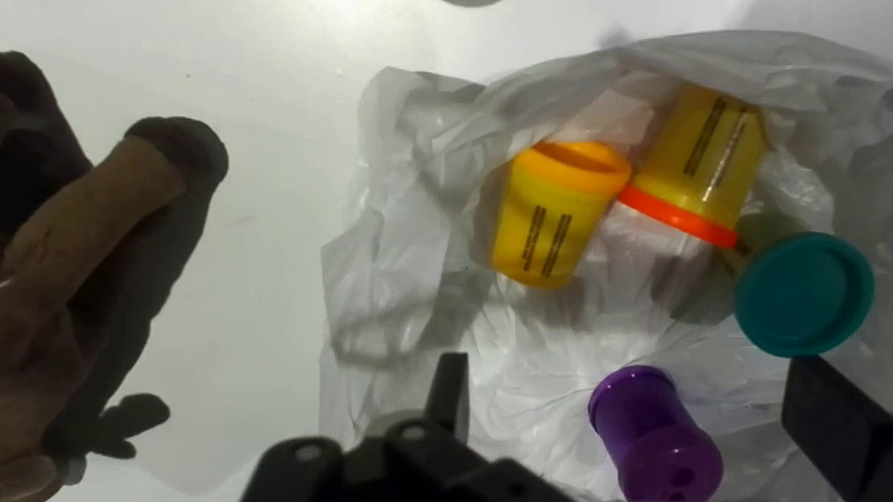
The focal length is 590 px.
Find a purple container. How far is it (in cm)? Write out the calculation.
Position in the image: (656, 438)
Opposite edges: (612, 461), (693, 420)
Size in the image = √((693 − 612)² + (461 − 420)²) = 91 px
Actual size ≈ 4.1 cm
Depth = focal length × actual size / size in the image = 590 × 4.1 / 91 = 26.6 cm
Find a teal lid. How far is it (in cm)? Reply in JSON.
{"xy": [805, 294], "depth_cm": 23.1}
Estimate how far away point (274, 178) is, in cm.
26.5
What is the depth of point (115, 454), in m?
0.328
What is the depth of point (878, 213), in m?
0.237
